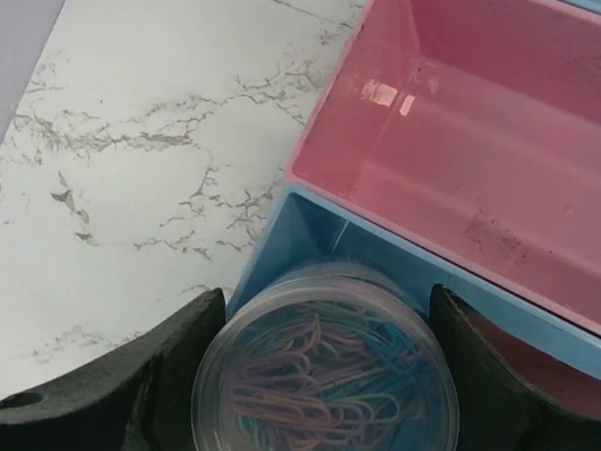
distance camera the paper-clip jar at x=326, y=420
The camera sees the paper-clip jar at x=326, y=420 at a depth of 11.4 cm.
For this image, determine the depth of pixel x=373, y=318.
The estimated depth of pixel x=373, y=318 from the camera is 11.5 cm.
Find the depth of pixel x=92, y=160.
The estimated depth of pixel x=92, y=160 from the camera is 25.9 cm.
Estimate the distance from the camera to pixel x=595, y=61.
From where the picture was taken, pixel x=595, y=61 is about 14.5 cm away.
Next, the distance between pixel x=92, y=160 and the paper-clip jar at x=326, y=420.
In the real scene, pixel x=92, y=160 and the paper-clip jar at x=326, y=420 are separated by 19.5 cm, point to point.
